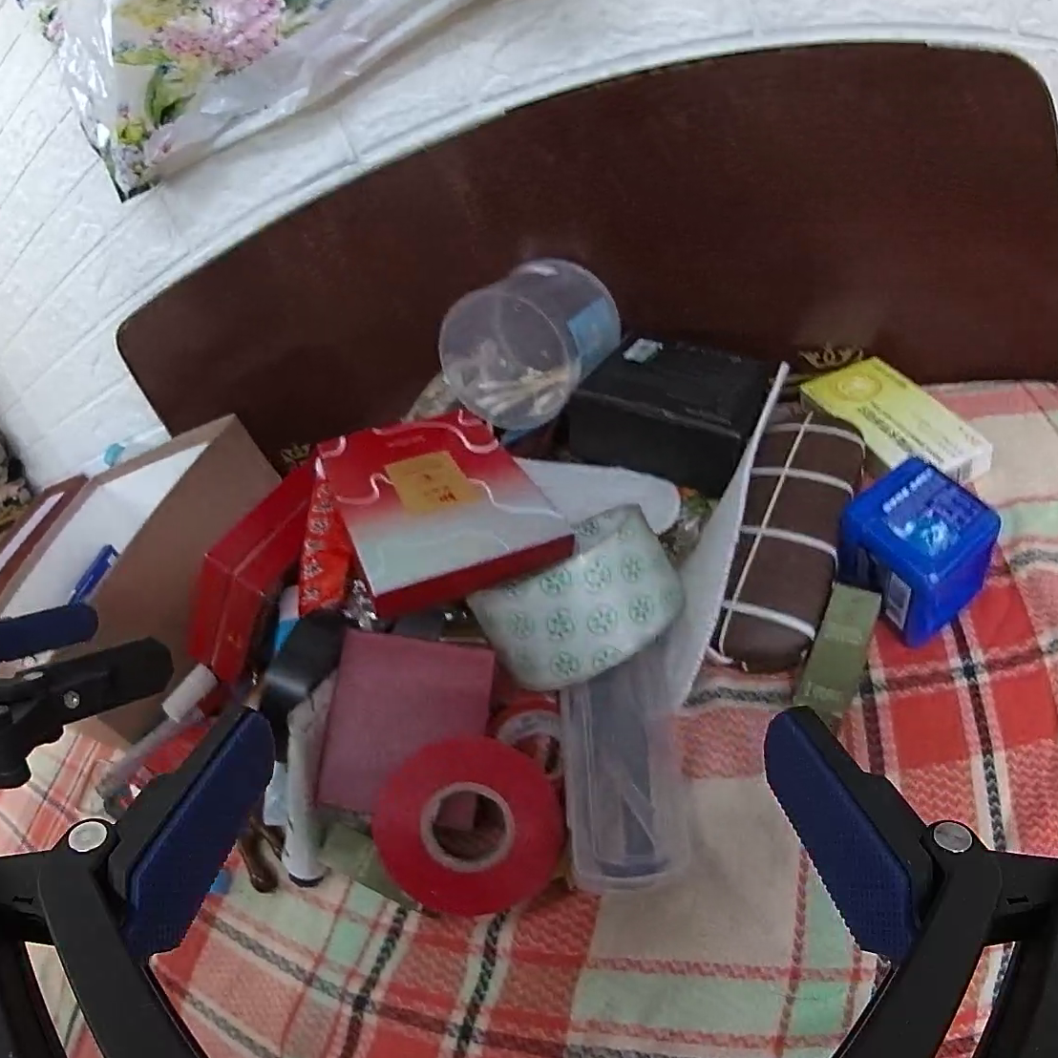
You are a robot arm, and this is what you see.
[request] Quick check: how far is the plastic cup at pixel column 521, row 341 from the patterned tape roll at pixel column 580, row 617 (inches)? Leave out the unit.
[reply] 7
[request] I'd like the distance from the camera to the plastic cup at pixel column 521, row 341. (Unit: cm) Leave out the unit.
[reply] 33
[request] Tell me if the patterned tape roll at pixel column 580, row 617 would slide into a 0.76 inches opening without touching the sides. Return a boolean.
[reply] false
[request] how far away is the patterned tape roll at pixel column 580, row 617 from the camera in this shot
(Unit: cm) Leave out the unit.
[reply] 23
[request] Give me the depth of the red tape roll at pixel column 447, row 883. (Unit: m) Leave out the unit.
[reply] 0.19
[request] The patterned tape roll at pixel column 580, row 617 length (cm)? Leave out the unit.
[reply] 8
